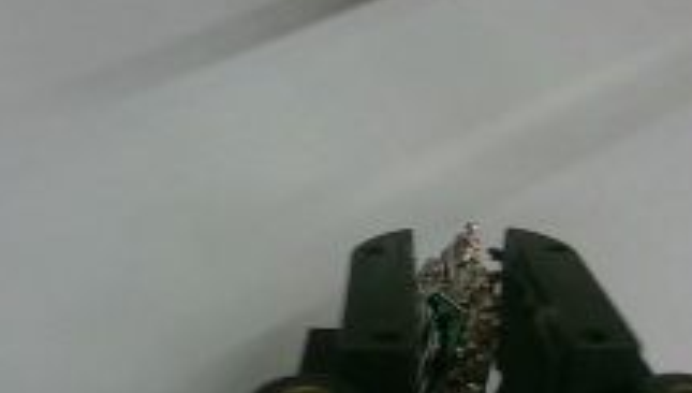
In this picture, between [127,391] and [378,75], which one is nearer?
[127,391]

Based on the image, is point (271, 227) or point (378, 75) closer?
point (271, 227)

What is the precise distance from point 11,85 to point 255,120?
0.061 m

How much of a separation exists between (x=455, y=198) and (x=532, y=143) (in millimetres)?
25

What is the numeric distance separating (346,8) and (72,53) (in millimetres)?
70

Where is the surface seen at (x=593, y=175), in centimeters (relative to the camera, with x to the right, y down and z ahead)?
(5.7, -0.5, 15.8)

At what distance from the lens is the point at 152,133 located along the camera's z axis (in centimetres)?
16.9

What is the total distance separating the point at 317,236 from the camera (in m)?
0.151

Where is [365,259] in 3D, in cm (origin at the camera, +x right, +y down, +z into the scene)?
(0.3, 0.9, 9.9)

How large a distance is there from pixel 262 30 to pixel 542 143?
0.078 meters

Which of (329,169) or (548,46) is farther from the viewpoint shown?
(548,46)

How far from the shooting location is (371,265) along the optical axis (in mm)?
97

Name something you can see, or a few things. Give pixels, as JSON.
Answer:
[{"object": "small glittery trinket", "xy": [452, 343]}]

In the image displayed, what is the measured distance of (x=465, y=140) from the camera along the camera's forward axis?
16.5 cm

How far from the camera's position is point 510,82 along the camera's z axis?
0.574ft

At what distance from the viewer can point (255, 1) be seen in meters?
0.194

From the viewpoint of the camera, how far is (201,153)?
16.5 centimetres

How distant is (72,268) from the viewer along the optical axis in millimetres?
149
